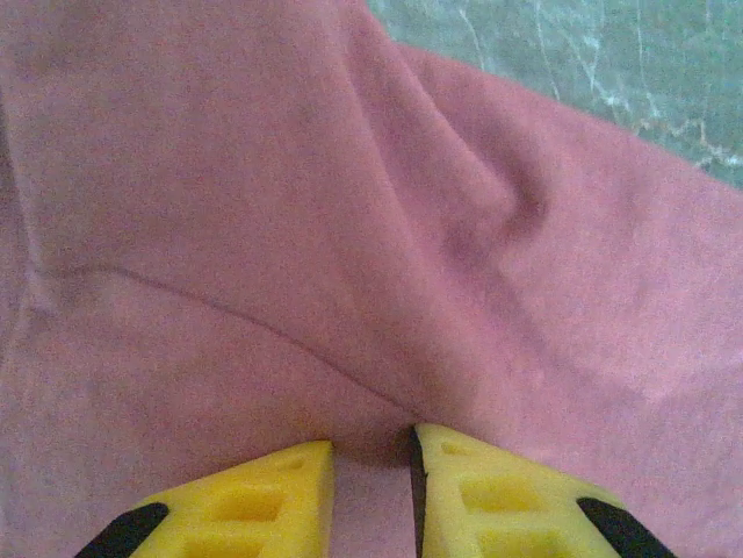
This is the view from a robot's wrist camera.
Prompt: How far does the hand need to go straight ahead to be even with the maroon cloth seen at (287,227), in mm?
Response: 18 mm.

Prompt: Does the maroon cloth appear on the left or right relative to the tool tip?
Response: Left.

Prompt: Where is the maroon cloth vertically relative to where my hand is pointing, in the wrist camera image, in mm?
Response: 42 mm up.

